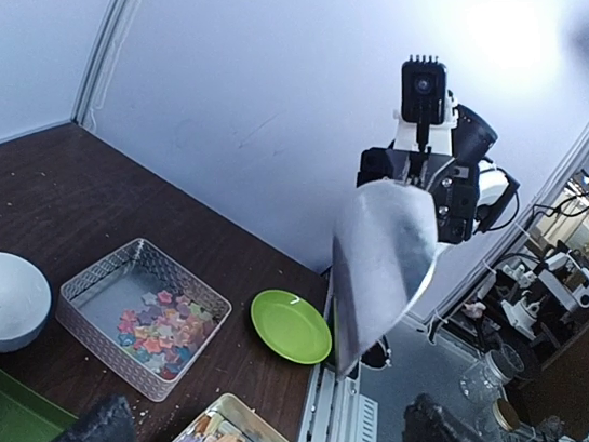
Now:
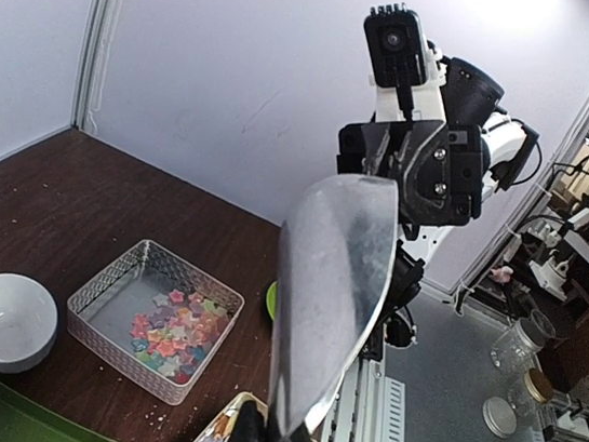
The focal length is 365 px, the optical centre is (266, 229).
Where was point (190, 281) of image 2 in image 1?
[179, 284]
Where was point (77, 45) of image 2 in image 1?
[89, 42]
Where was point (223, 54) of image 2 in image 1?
[230, 70]
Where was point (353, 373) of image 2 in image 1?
[329, 388]
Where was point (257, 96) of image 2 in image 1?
[258, 114]
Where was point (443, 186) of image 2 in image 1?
[446, 209]
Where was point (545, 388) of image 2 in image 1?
[512, 418]
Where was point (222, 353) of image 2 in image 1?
[205, 356]
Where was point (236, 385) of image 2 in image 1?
[217, 388]
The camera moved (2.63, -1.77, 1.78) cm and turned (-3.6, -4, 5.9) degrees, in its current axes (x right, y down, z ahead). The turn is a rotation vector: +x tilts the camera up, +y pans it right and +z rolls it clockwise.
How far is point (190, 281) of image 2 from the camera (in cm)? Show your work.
In image 1: (179, 284)
Lens distortion: small
Without the rotation = (179, 284) rotated by (3.6, 4, -5.9) degrees = (211, 267)
Parallax in x = 211 − 190 = 21 px
Pixels from centre = 211 − 266 = -55 px
Depth = (focal length × move right − pixels from centre × move ahead) / parallax = (365 × 2.63 − (-55) × 1.78) / 21 = (959.95 − (-97.9)) / 21 = 1057.85 / 21 = 50.4 cm
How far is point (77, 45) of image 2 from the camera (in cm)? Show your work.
In image 1: (89, 42)
Lens distortion: too large to triangulate
Depth by eye ≈ 67.5 cm
